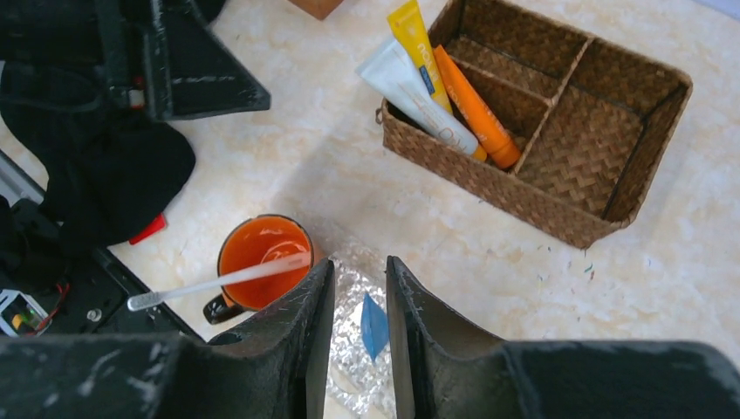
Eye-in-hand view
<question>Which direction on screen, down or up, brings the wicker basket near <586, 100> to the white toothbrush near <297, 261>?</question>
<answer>down</answer>
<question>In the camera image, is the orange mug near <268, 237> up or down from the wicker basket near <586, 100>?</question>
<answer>down</answer>
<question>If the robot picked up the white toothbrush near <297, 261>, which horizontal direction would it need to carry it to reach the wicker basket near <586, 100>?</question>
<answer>right</answer>
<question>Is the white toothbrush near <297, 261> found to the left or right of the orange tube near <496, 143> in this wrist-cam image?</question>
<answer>left</answer>
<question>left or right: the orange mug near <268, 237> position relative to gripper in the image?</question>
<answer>left</answer>
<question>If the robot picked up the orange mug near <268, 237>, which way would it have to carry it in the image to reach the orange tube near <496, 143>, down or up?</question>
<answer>up</answer>
